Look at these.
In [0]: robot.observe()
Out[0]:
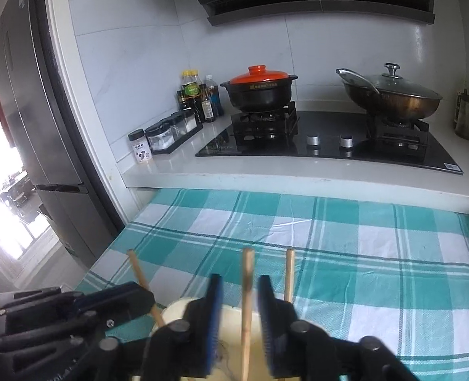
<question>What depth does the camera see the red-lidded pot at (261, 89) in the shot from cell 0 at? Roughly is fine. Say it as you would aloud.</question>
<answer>Sixty-five centimetres.</answer>
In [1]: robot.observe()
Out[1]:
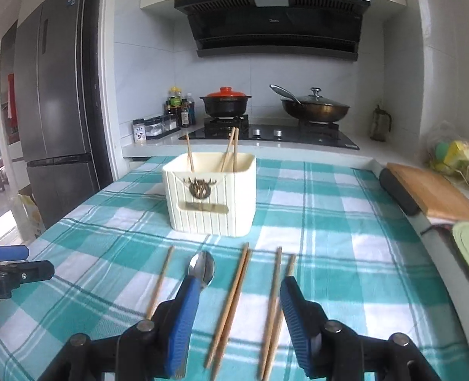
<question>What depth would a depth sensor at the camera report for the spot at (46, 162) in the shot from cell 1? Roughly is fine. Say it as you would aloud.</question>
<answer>One hundred nine centimetres.</answer>
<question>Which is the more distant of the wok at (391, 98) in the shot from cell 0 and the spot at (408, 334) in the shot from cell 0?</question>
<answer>The wok at (391, 98) in the shot from cell 0.</answer>
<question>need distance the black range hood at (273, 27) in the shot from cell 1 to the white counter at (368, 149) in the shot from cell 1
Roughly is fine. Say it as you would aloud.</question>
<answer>Seventy-seven centimetres.</answer>
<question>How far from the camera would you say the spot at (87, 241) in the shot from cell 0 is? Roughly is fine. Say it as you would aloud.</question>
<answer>One hundred eight centimetres.</answer>
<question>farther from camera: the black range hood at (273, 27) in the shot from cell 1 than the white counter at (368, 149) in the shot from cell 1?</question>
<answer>Yes.</answer>
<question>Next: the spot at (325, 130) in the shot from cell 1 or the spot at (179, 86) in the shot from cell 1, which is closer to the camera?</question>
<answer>The spot at (325, 130) in the shot from cell 1.</answer>
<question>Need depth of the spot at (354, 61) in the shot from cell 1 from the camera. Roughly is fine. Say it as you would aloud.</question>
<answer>One hundred seven centimetres.</answer>
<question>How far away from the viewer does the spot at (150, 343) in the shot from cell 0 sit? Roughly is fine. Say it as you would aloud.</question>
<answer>Six centimetres.</answer>
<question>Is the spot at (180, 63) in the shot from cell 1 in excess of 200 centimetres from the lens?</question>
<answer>No.</answer>
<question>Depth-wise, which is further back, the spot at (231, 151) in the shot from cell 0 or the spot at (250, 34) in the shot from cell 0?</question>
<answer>The spot at (250, 34) in the shot from cell 0.</answer>
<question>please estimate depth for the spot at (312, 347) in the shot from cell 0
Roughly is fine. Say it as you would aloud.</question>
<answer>Six centimetres.</answer>
